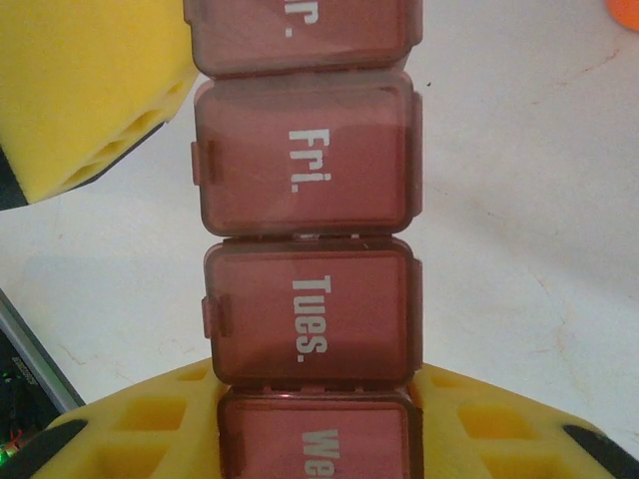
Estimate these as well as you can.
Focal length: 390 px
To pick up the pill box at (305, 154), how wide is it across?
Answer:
2.7 cm.
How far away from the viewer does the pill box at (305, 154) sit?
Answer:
6.7 cm.
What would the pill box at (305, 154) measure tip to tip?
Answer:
4.0 cm.
